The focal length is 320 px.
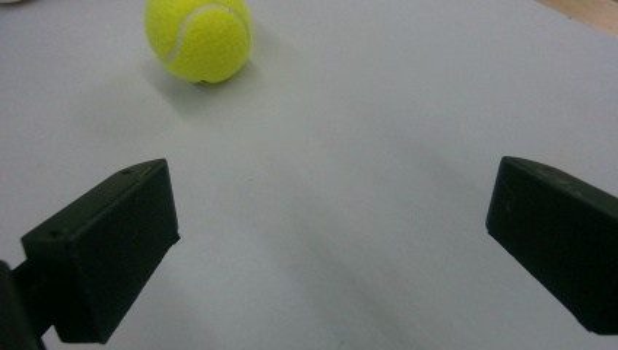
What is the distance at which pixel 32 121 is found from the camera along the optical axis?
0.210 m

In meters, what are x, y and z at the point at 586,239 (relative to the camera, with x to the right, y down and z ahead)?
(0.057, 0.013, 0.065)

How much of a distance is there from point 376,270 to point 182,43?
16.7 centimetres

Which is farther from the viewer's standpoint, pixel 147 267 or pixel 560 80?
pixel 560 80

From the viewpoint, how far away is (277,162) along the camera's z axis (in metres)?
0.199

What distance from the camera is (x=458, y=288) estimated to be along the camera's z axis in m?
0.165

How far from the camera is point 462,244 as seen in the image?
0.176 metres

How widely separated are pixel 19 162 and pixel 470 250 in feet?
0.898

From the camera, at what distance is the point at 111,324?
6.4 cm

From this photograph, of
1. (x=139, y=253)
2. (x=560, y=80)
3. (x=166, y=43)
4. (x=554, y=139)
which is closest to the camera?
(x=139, y=253)

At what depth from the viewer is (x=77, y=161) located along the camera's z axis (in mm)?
197

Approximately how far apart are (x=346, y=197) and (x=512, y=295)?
0.329ft

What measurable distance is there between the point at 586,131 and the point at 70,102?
0.357 meters

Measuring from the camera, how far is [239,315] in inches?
6.15

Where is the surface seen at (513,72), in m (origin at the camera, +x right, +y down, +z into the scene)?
(0.158, -0.079, 0.242)

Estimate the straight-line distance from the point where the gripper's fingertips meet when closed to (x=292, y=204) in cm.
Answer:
7.6

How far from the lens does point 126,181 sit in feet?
0.243

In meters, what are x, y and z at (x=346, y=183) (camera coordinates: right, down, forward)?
(0.023, 0.005, 0.193)

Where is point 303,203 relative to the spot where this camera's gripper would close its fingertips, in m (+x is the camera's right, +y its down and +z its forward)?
(-0.011, 0.010, 0.074)

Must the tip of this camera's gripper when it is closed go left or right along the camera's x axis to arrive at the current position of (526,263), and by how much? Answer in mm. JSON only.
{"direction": "right", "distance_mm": 46}

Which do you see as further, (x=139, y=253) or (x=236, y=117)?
(x=236, y=117)

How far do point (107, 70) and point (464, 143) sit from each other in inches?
10.25

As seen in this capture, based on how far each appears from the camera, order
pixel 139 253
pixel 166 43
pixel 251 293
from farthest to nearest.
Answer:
pixel 166 43 → pixel 251 293 → pixel 139 253

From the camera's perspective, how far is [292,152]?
0.664 feet

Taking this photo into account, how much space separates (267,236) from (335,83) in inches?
4.84

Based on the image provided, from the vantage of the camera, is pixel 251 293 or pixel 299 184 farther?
pixel 299 184

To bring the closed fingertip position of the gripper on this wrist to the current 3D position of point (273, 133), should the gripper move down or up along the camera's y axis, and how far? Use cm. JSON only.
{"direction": "up", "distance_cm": 3.4}
